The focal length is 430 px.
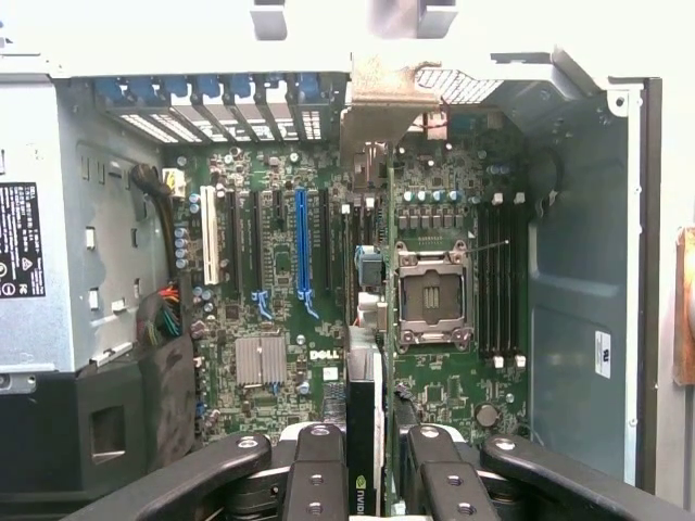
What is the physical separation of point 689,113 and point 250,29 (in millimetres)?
345

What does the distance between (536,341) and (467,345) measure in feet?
0.201

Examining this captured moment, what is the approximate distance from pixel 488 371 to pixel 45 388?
34.5 centimetres

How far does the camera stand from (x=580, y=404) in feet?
1.041

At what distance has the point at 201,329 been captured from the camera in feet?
1.270

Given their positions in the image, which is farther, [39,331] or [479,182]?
[479,182]

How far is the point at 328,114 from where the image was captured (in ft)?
0.981

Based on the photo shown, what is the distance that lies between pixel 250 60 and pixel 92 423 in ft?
0.755

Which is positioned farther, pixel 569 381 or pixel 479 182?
pixel 479 182

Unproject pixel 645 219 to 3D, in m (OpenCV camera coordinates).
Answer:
(0.174, -0.027, 0.246)

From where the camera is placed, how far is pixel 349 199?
0.382m

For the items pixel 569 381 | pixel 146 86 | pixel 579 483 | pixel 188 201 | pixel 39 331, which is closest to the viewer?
pixel 579 483

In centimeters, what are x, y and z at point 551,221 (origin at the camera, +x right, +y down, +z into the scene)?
(17.2, -3.7, 35.8)

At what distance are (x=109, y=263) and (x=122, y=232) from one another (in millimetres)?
30

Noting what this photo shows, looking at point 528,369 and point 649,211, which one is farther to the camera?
point 528,369

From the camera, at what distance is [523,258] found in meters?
0.395

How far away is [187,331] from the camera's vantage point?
14.69 inches

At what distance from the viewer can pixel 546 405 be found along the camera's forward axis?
0.369 metres

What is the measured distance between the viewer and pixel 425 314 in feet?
1.286

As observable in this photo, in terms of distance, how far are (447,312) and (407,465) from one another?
302mm

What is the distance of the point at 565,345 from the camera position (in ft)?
1.106

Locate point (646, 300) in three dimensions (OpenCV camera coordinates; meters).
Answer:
(0.176, 0.020, 0.247)

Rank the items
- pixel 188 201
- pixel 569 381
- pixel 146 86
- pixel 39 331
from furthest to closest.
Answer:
pixel 188 201, pixel 569 381, pixel 146 86, pixel 39 331
